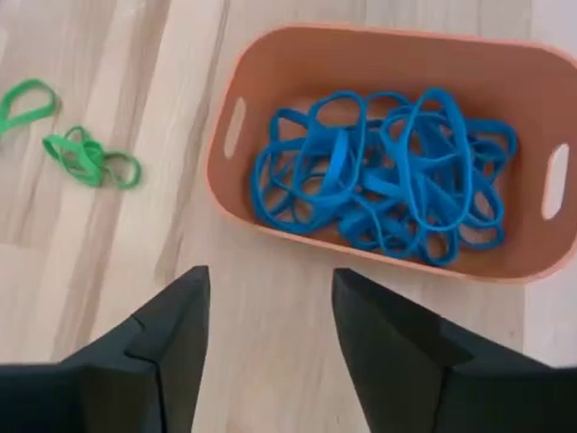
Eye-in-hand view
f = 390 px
Does the orange basket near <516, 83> lie left or right of the jaws? Answer: Right, that's it.
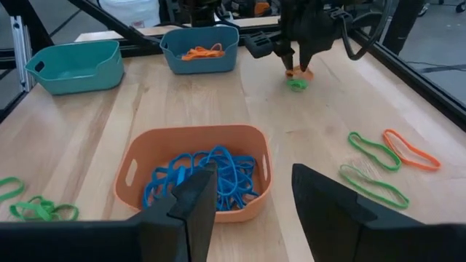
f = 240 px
Does the orange basket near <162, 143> lie left or right of the jaws? Answer: Left, that's it.
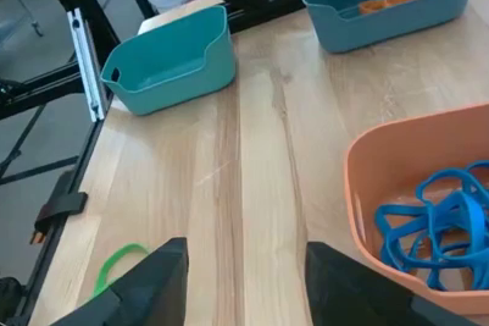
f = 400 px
Does the teal basket near <168, 66> lie left or right of the jaws? Answer: Left, that's it.
